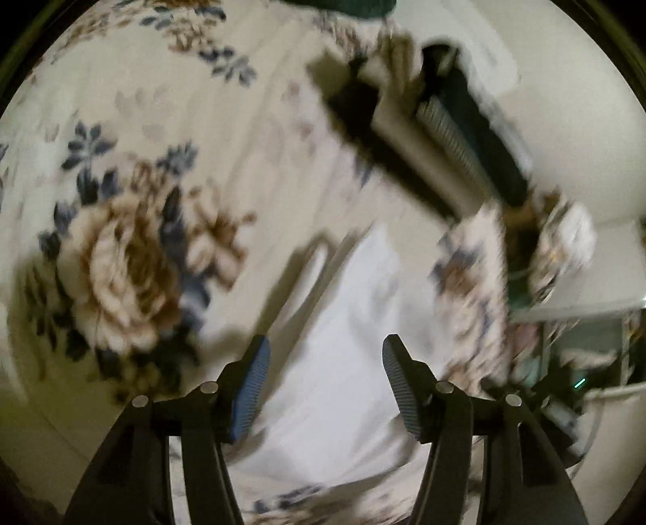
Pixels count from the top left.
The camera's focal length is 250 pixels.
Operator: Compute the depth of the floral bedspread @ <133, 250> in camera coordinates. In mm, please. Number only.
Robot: 129
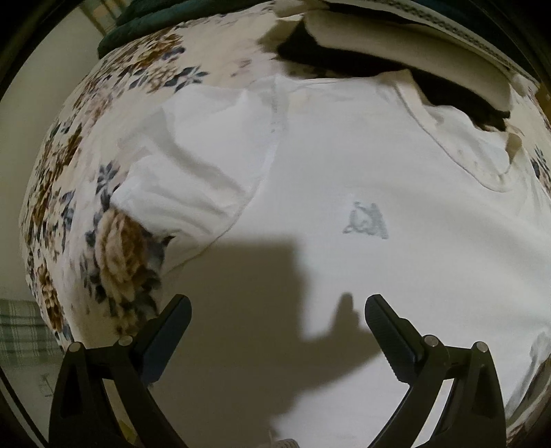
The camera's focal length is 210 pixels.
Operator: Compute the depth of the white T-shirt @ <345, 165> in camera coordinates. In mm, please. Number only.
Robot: 159
